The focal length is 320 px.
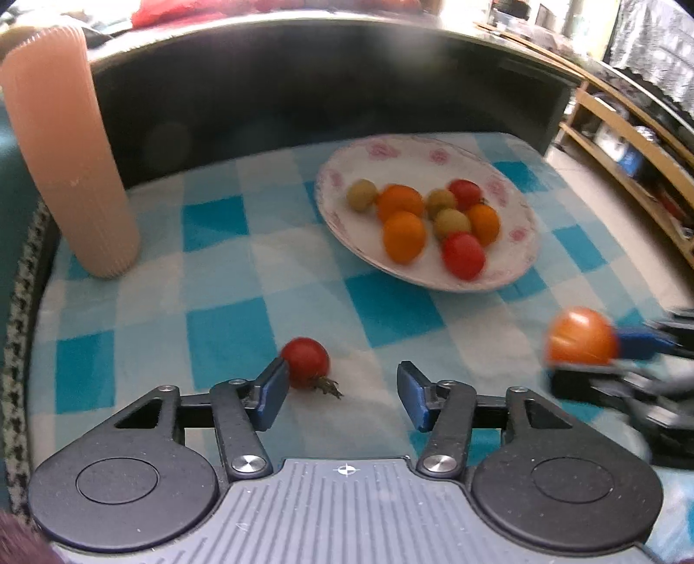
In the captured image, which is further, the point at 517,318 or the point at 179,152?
the point at 179,152

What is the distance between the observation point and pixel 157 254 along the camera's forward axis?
0.223 metres

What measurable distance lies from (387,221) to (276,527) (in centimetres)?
19.9

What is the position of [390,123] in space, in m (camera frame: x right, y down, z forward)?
(0.048, -0.183, 0.314)

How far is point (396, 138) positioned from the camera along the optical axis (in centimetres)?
28.6

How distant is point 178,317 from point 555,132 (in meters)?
0.545

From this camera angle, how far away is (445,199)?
24.2 cm

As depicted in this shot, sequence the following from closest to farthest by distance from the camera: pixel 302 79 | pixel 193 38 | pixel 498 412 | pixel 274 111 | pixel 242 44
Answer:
pixel 498 412 → pixel 193 38 → pixel 242 44 → pixel 302 79 → pixel 274 111

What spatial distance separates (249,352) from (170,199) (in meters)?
0.174

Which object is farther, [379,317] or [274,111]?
[274,111]

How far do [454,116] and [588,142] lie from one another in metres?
1.114

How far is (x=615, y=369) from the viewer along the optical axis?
0.324 ft

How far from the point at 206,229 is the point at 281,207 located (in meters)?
0.065

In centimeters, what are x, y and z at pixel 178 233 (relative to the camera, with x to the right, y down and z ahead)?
(-13.7, -4.9, 23.7)

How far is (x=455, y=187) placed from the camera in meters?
0.259

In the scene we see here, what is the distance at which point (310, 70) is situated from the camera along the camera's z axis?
23.6 centimetres

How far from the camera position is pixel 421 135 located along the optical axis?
33.8 centimetres

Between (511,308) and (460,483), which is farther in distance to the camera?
(511,308)

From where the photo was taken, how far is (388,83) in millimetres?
271

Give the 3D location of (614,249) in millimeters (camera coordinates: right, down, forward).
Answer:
(310, -51, 278)

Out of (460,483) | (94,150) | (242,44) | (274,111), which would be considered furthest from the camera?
(274,111)

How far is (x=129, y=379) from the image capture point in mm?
165

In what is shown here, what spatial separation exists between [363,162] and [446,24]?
1.038ft
